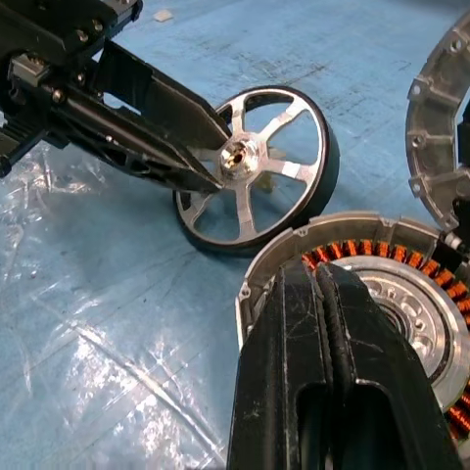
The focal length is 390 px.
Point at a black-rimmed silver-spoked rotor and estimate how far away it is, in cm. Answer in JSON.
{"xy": [247, 159], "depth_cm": 18.0}
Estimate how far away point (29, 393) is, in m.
0.15
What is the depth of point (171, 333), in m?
0.16
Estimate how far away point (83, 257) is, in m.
0.19
